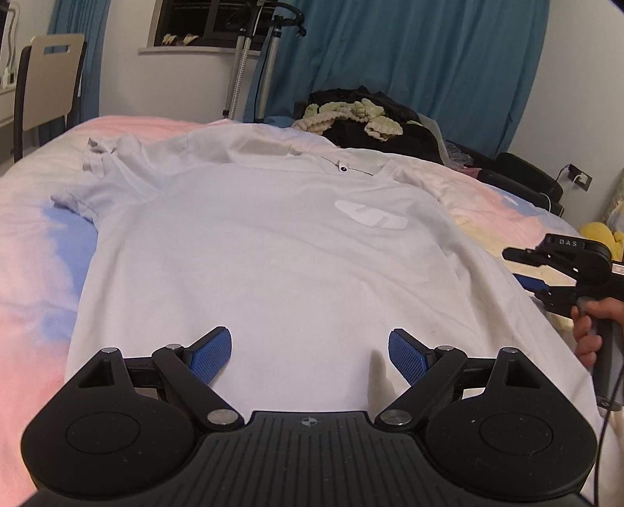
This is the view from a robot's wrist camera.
please estimate depth for pixel (136, 303)
0.155 metres
Is it more than 0.2 metres from the camera to pixel (359, 364)?
no
Find the difference in distance from the camera, pixel (362, 70) versus the white T-shirt @ (273, 250).
1.130 metres
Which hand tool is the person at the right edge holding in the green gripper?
The gripper is black, not green, and it holds no tool.
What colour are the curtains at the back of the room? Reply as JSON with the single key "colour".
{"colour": "blue"}
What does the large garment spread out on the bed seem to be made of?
Soft fabric, such as cotton
